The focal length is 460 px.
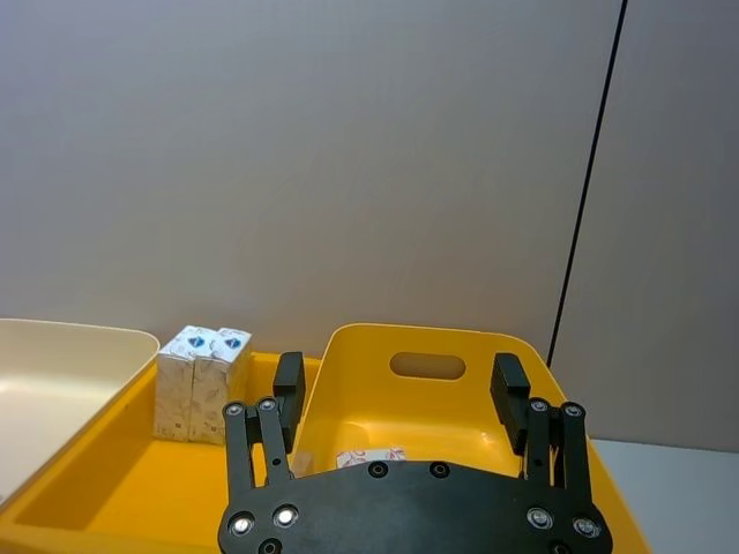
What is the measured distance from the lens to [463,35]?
38.4 centimetres

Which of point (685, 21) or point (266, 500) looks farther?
point (685, 21)

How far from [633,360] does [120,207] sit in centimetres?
55.6

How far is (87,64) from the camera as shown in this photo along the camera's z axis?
1.372ft

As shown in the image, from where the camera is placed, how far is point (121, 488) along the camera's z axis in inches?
15.39

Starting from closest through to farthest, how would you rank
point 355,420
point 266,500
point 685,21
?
point 266,500 → point 685,21 → point 355,420

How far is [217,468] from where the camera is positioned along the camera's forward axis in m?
0.425

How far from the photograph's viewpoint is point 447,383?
0.488m

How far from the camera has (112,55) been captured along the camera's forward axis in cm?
41.4

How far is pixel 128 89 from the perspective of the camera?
42.3 centimetres

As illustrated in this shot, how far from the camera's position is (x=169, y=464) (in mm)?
422

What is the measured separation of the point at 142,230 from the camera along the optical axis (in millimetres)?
470

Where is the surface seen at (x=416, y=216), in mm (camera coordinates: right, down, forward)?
(44, -59, 440)

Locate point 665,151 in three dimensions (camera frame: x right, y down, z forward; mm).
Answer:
(263, -112, 401)

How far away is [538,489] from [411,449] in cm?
37.9

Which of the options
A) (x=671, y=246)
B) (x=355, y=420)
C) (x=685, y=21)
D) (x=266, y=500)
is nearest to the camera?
(x=266, y=500)

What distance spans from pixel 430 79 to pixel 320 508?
0.374m

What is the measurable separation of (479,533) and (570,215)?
1.251ft

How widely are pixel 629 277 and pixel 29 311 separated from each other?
0.651 metres

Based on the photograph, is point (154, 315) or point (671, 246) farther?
point (154, 315)

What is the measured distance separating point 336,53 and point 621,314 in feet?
1.223

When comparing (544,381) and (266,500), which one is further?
(544,381)

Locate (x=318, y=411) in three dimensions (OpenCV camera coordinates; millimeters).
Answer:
(-45, 114, 385)
